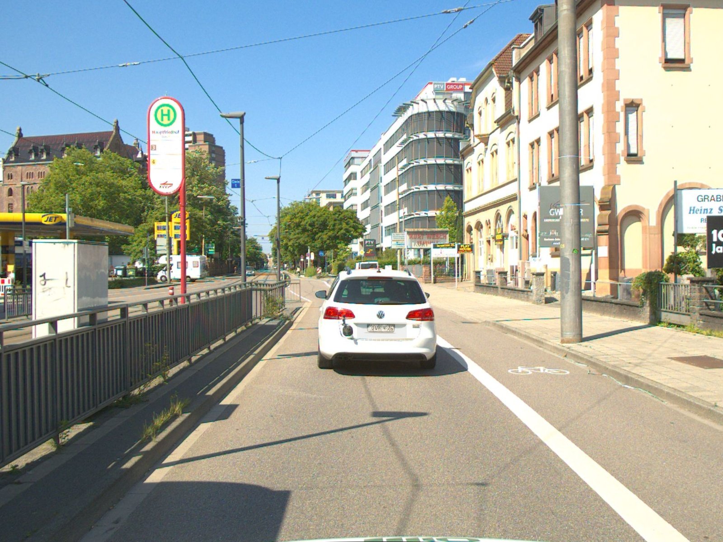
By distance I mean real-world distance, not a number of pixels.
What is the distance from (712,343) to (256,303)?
1009 cm

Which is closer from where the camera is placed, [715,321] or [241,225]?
[715,321]

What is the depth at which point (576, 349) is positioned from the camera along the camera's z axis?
481 inches

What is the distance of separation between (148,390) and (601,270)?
22763mm

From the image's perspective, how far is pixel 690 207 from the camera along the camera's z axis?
17.5 meters

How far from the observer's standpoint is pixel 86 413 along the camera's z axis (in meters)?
6.14

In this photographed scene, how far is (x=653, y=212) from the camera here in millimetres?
26627

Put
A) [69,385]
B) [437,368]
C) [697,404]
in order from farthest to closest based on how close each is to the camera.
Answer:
1. [437,368]
2. [697,404]
3. [69,385]

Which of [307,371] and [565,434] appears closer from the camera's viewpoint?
[565,434]

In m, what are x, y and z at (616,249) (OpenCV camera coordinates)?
(9.55, -0.75, 27.07)

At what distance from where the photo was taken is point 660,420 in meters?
7.17

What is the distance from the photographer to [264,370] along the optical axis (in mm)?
10477

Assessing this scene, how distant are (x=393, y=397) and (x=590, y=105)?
918 inches

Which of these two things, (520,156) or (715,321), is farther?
(520,156)

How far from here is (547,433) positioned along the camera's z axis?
6.57 metres

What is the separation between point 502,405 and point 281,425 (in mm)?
2495

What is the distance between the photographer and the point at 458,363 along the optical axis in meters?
11.3

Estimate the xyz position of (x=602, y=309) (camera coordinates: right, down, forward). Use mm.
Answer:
(6507, 981, 19558)

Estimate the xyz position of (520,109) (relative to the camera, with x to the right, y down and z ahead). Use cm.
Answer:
(856, -831, 3904)

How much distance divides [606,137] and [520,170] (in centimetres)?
1188

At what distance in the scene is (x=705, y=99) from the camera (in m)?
27.8

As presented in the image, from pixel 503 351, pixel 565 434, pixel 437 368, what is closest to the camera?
pixel 565 434

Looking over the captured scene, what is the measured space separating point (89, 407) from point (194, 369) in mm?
3212
